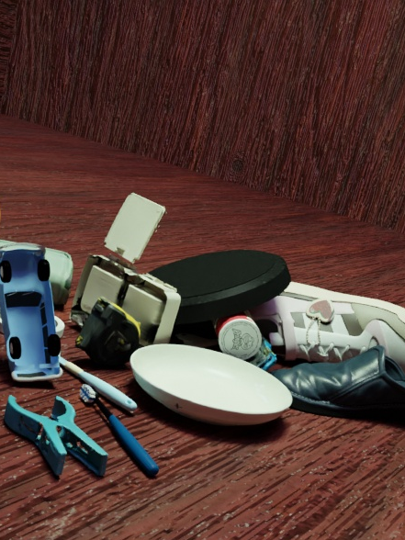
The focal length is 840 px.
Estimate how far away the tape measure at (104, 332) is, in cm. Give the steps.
Endpoints: (86, 315), (132, 353)
Real span ~ 6.9 cm
Span in the image = sqrt((132 - 86)**2 + (353 - 315)**2) = 60 px
Distance from the camera = focal length * real span / span in the image = 840 * 6.9 / 60 = 96.6 cm
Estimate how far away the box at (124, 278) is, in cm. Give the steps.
Endpoints: (125, 198), (86, 318)
Real span ~ 15.6 cm
Span in the image = sqrt((125 - 86)**2 + (318 - 198)**2) = 126 px
Distance from the camera = focal length * real span / span in the image = 840 * 15.6 / 126 = 104.0 cm
